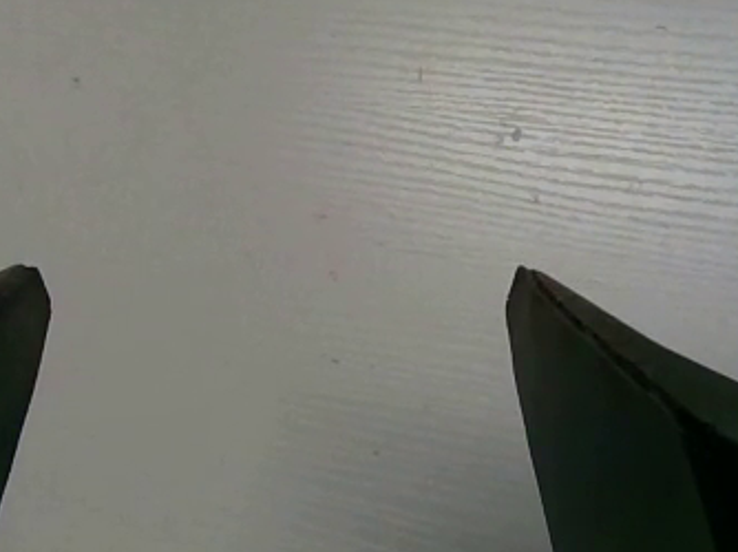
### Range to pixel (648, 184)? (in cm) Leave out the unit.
28.2

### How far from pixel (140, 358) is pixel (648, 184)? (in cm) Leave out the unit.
20.0

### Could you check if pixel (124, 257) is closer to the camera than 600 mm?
yes

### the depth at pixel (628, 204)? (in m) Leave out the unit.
0.283

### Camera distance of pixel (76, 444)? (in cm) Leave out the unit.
35.2

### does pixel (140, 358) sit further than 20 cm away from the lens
yes

